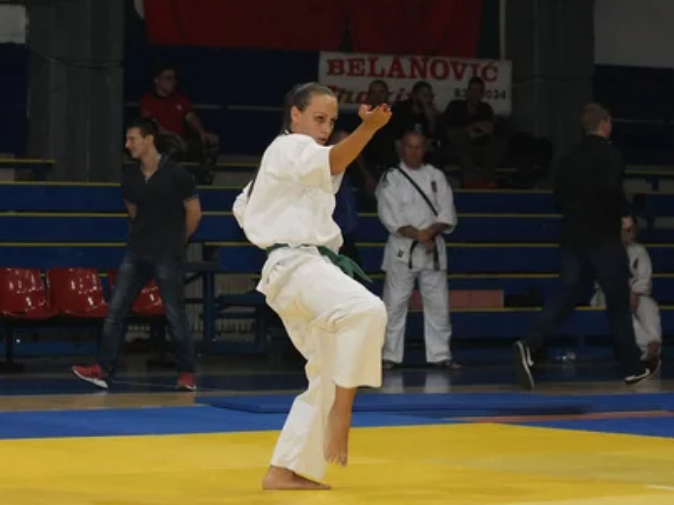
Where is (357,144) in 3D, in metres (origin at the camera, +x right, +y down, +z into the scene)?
(0.08, -0.39, 6.45)

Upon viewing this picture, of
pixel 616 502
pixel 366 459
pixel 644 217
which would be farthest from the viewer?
pixel 644 217

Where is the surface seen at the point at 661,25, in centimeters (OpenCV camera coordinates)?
(406, -284, 2243)

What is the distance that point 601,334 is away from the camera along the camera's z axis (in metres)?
17.1

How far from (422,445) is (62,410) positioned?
2.85 metres

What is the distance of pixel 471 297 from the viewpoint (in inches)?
675

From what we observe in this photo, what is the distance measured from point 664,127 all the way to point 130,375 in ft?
34.2

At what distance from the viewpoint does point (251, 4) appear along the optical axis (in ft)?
65.1

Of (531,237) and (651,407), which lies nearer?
(651,407)

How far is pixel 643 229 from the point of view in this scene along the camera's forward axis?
19575 mm

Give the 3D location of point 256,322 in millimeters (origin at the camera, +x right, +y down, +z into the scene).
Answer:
(-756, 655, 16640)

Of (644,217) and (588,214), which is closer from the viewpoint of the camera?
(588,214)

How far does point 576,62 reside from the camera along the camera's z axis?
823 inches

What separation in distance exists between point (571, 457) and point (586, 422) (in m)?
2.08

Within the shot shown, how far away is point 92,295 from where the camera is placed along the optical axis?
14915 millimetres

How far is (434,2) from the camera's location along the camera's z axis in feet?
67.9

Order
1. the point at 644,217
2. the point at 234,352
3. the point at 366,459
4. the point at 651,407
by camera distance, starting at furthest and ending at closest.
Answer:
the point at 644,217 → the point at 234,352 → the point at 651,407 → the point at 366,459

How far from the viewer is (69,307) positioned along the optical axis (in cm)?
1475

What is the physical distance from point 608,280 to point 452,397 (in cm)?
158

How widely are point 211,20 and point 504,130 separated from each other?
3.77m

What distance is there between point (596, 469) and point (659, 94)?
606 inches

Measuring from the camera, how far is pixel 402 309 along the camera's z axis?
15.1m
